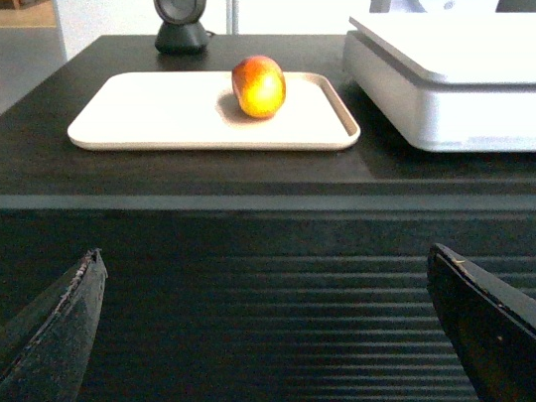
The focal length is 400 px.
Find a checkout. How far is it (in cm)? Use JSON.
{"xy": [200, 175], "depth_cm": 36.5}
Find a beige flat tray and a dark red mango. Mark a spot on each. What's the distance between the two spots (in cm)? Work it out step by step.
Beige flat tray: pixel (160, 115), depth ≈ 47.9 cm
Dark red mango: pixel (258, 87), depth ≈ 43.9 cm
Difference in the image plane ≈ 11.7 cm
Depth difference = 47.9 - 43.9 = 4.0 cm
Total distance = √(difference in the image plane² + depth difference²) = √(11.7² + 4.0²) = 12.4 cm
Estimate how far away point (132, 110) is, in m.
0.496
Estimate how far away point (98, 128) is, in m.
0.446
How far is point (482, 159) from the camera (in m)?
0.380
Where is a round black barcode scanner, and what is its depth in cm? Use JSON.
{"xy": [180, 14], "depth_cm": 70.7}
